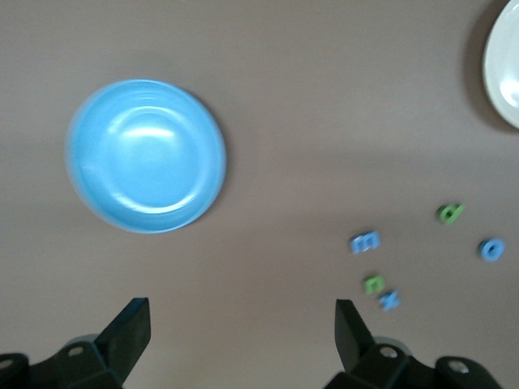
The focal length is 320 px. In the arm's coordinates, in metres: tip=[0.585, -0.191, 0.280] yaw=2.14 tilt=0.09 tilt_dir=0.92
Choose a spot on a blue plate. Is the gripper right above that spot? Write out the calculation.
Blue plate: at (147, 149)
Going straight down, the gripper lands at: (248, 206)
Error right in the picture ≈ -0.134 m
Error up in the picture ≈ 0.084 m
Picture right, in the arm's axes = (cos(yaw), sin(yaw)) = (cos(2.14), sin(2.14)) = (-0.539, 0.842)
Picture up, in the arm's axes = (-sin(yaw), cos(yaw)) = (-0.842, -0.539)
Move = error right · picture right + error up · picture up = -0.134 · (-0.539, 0.842) + 0.084 · (-0.842, -0.539) = (0.001, -0.158) m
New position = tip + move = (0.585, -0.191) + (0.001, -0.158) = (0.586, -0.349) m
Length of the move = √(0.001² + (-0.158)²) = 0.158 m
Lined up (within 0.02 m)? 0.158 ≥ 0.02, so no
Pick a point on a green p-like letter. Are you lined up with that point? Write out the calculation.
Green p-like letter: at (449, 212)
Going straight down, the gripper lands at: (248, 206)
Error right in the picture ≈ 0.295 m
Error up in the picture ≈ -0.016 m
Picture right, in the arm's axes = (cos(yaw), sin(yaw)) = (cos(2.14), sin(2.14)) = (-0.539, 0.842)
Picture up, in the arm's axes = (-sin(yaw), cos(yaw)) = (-0.842, -0.539)
Move = error right · picture right + error up · picture up = 0.295 · (-0.539, 0.842) + (-0.016) · (-0.842, -0.539) = (-0.146, 0.257) m
New position = tip + move = (0.585, -0.191) + (-0.146, 0.257) = (0.439, 0.066) m
Length of the move = √((-0.146)² + 0.257²) = 0.296 m
Lined up (within 0.02 m)? 0.296 ≥ 0.02, so no
